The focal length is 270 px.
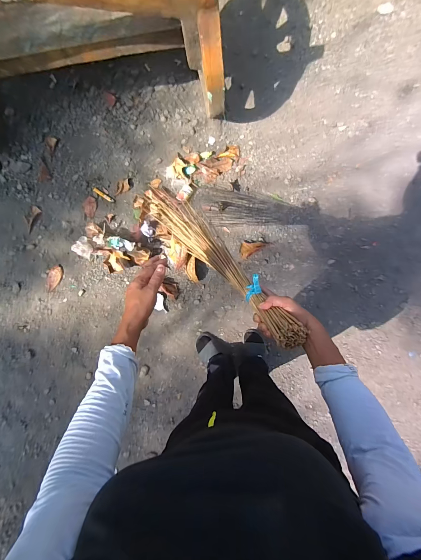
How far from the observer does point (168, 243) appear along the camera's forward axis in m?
1.29

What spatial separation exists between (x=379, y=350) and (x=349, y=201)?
0.72 meters

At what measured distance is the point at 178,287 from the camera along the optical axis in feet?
4.30

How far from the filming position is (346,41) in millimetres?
1264

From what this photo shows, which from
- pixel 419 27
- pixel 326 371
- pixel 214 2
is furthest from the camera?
pixel 419 27

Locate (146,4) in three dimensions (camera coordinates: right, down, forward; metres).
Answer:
(-0.179, -0.765, 0.736)

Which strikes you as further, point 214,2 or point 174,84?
point 174,84

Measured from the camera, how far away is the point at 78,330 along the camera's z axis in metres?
1.32

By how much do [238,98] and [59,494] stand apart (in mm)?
1542

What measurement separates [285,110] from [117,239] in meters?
1.01

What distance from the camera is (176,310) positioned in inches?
51.04

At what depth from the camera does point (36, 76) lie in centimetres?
131.8

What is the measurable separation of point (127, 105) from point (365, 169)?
1.19m

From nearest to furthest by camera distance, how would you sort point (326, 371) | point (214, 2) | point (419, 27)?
point (326, 371), point (214, 2), point (419, 27)

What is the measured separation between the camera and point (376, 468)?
1.044 feet

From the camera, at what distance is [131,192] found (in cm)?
133.2

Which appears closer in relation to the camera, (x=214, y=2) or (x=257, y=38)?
(x=214, y=2)

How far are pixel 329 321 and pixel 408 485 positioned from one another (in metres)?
1.03

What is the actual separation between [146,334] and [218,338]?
0.36 m

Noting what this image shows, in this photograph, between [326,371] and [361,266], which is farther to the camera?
[361,266]

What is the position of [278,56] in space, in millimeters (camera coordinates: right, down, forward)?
(332, -1091, 1292)

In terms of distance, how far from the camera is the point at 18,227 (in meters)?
1.37

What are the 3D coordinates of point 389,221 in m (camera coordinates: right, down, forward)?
(0.832, -0.271, 1.229)
